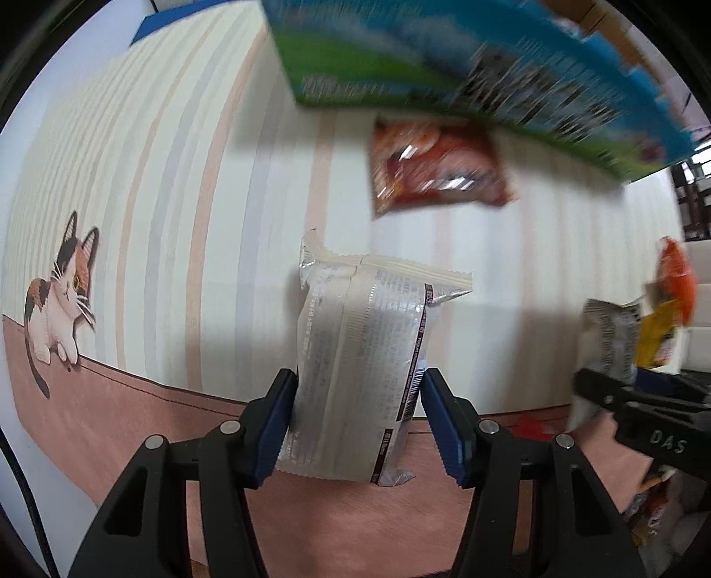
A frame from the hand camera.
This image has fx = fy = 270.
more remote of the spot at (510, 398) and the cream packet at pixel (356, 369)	The spot at (510, 398)
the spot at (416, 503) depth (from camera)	172 millimetres
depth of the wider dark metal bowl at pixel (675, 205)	Not in view
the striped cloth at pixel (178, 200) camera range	163 millimetres
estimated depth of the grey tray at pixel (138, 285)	No grey tray in view
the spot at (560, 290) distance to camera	169 millimetres
